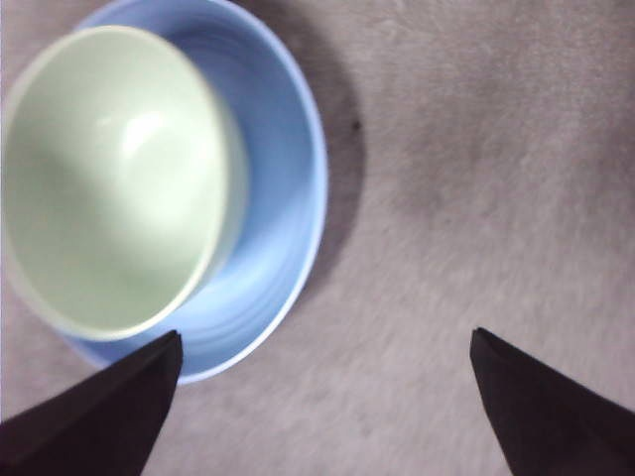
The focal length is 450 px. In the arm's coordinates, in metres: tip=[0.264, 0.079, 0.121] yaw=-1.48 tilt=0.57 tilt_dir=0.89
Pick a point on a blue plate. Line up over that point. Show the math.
Blue plate: at (236, 52)
Going straight down, the gripper lands at: (411, 302)
Offset right in the picture ~ -0.083 m
Offset up in the picture ~ 0.122 m
Picture right, in the arm's axes = (cos(yaw), sin(yaw)) = (cos(-1.48), sin(-1.48)) = (0.091, -0.996)
Picture up, in the arm's axes = (-sin(yaw), cos(yaw)) = (0.996, 0.091)
Move = offset right * picture right + offset up * picture up = -0.083 * (0.091, -0.996) + 0.122 * (0.996, 0.091) = (0.114, 0.094) m
Goal = tip + move = (0.264, 0.079) + (0.114, 0.094) = (0.378, 0.173) m
Length of the move = sqrt(0.114**2 + 0.094**2) = 0.148 m
Lined up before the move (within 0.02 m)? 0.148 >= 0.02, so no
